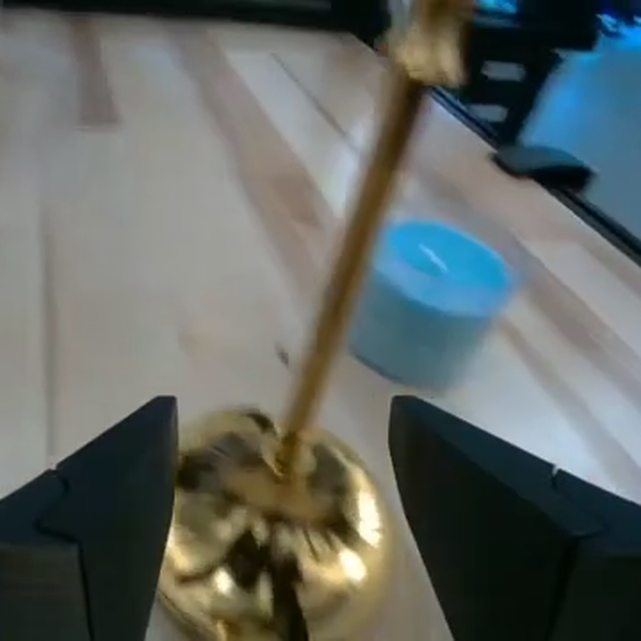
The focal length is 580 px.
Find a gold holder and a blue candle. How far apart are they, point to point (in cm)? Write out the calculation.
Gold holder: pixel (280, 542), depth ≈ 13.2 cm
Blue candle: pixel (438, 285), depth ≈ 17.8 cm
Gap in the image plane ≈ 8.1 cm
Depth gap = 17.8 − 13.2 = 4.6 cm
Distance = √(gap in the image plane² + depth gap²) = √(8.1² + 4.6²) = 9.3 cm
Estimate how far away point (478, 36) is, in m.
0.55
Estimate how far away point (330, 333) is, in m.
0.10
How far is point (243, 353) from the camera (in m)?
0.20
